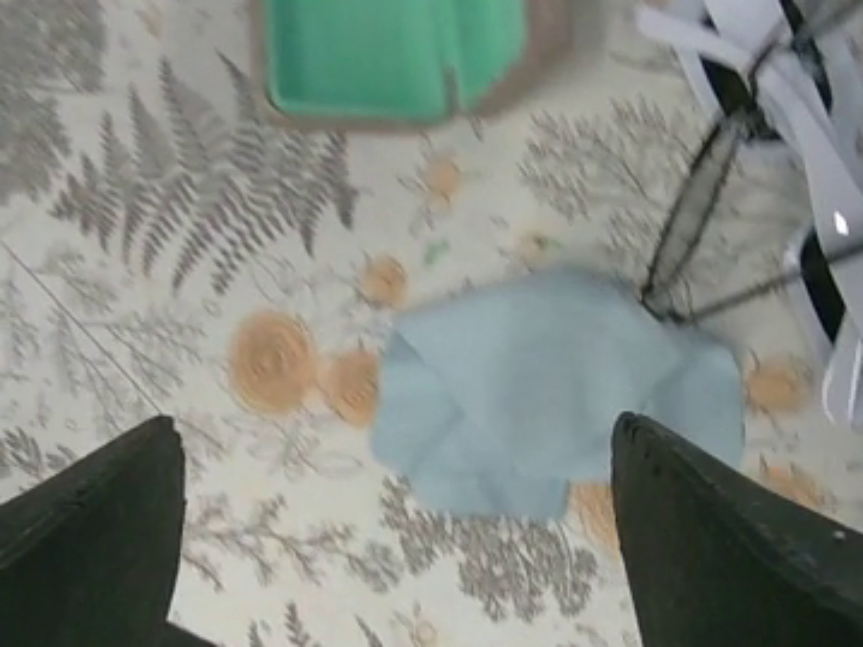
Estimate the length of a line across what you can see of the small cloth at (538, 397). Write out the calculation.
True span ≈ 12.6 cm
Opposite edges: (373, 449), (717, 342)
Span in pixels = √((717 - 373)² + (449 - 342)²) = 360 px
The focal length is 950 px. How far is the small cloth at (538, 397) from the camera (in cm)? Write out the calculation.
Distance from the camera = focal length · true span / span in pixels = 950 · 12.6 / 360 = 33.2 cm
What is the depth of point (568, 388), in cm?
30.9
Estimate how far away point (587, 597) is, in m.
0.308
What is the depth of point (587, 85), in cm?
31.8
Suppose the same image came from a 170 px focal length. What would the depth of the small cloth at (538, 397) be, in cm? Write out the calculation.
Distance from the camera = focal length · true span / span in pixels = 170 · 12.6 / 360 = 6.0 cm
